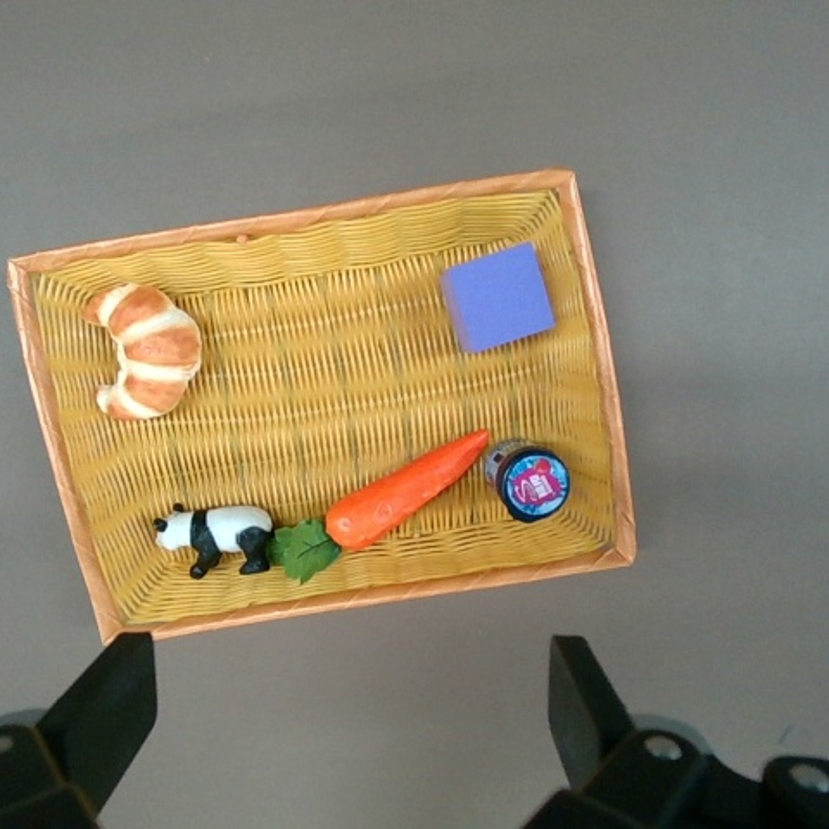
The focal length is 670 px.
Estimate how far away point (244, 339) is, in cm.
51.6
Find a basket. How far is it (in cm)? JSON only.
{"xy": [337, 375], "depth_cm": 52.1}
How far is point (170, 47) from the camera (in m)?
0.500
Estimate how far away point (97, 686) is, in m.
0.125
